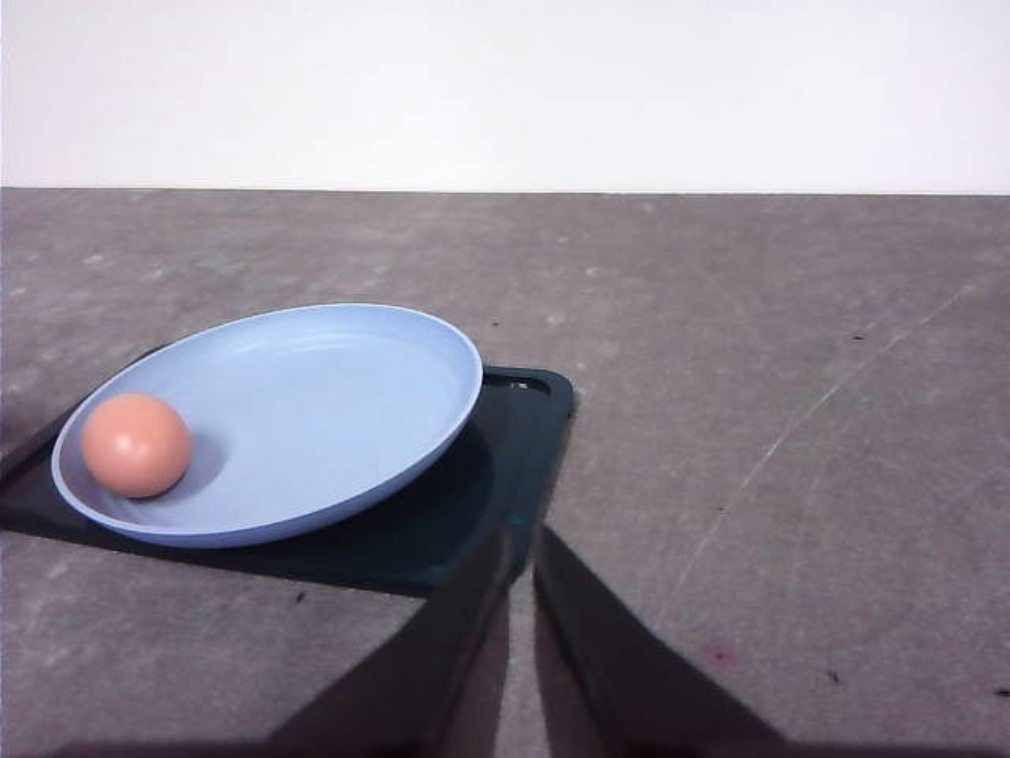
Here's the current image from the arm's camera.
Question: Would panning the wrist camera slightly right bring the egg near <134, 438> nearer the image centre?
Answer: no

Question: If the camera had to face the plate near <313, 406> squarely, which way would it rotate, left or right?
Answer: left

